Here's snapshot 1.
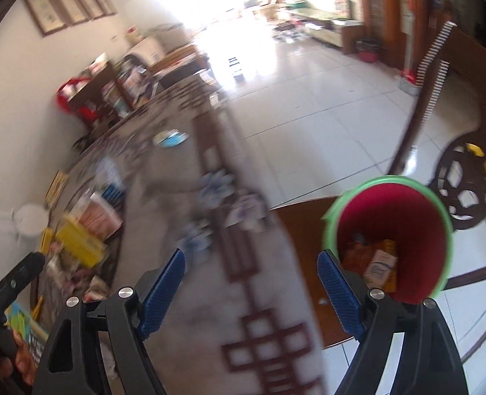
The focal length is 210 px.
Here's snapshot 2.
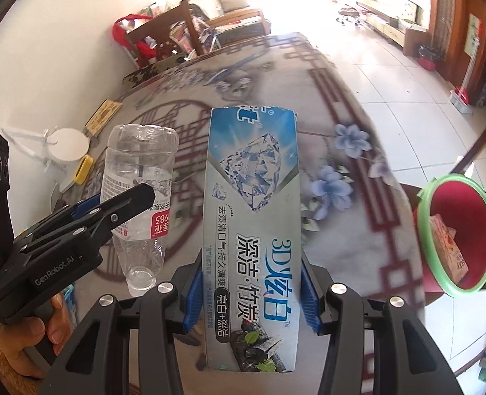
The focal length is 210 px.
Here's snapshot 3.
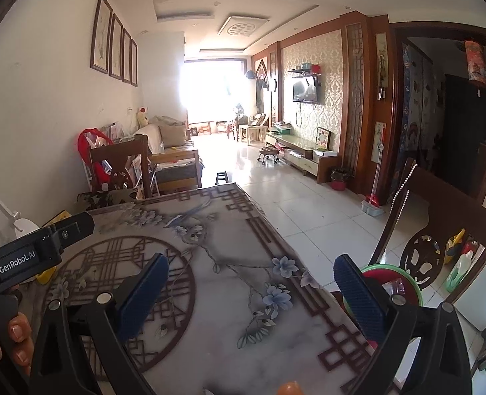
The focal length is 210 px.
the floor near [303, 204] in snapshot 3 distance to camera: 85.7 inches
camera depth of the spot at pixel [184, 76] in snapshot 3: 123.1 inches
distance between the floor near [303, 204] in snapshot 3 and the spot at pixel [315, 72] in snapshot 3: 83.7 inches
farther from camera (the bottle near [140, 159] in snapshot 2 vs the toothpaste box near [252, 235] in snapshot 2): the bottle
